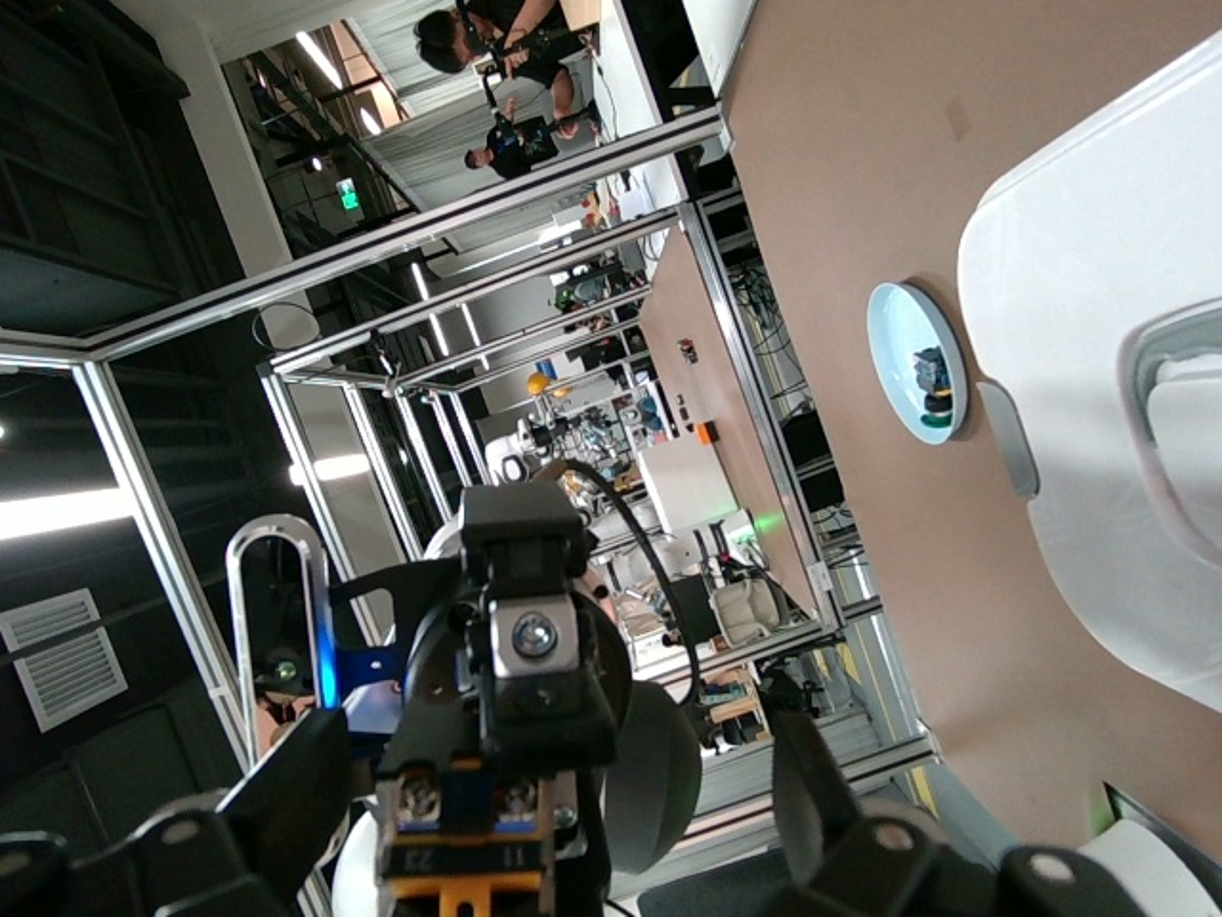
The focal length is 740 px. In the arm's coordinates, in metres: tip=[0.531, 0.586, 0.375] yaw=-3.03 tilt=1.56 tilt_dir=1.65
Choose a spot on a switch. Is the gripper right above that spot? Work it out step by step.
Switch: pixel (470, 841)
Where the gripper would land: (567, 730)
Offset right in the picture ≈ 0.015 m (measured in the arm's xy plane; from this camera angle, the point appears left of the landing spot)
Offset up in the picture ≈ 0.004 m
Picture right, in the arm's axes = (cos(yaw), sin(yaw)) = (cos(-3.03), sin(-3.03)) = (-0.994, -0.111)
Picture up, in the arm's axes = (-sin(yaw), cos(yaw)) = (0.111, -0.994)
Move = offset right * picture right + offset up * picture up = 0.015 * (-0.994, -0.111) + 0.004 * (0.111, -0.994) = (-0.014, -0.006) m
New position = tip + move = (0.531, 0.586) + (-0.014, -0.006) = (0.517, 0.580) m
Length of the move = sqrt((-0.014)^2 + (-0.006)^2) = 0.015 m
Lined up (within 0.02 m)? 0.015 < 0.02, so yes
